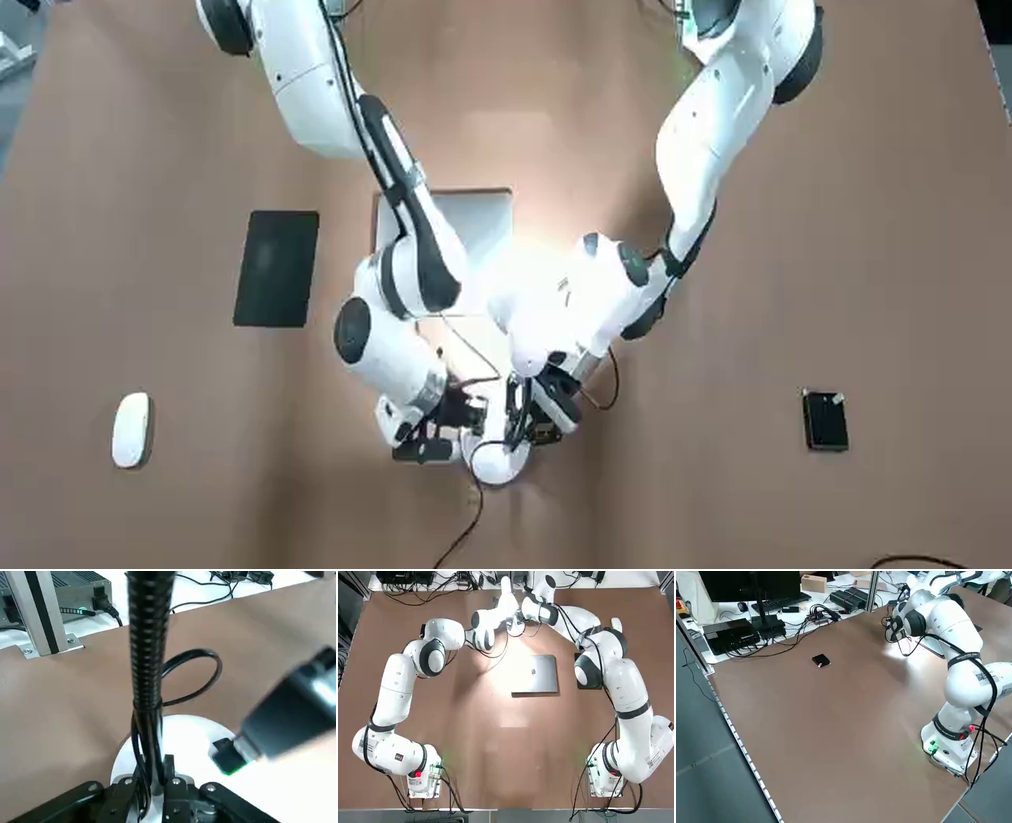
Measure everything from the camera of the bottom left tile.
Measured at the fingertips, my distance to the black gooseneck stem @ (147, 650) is 118 mm.
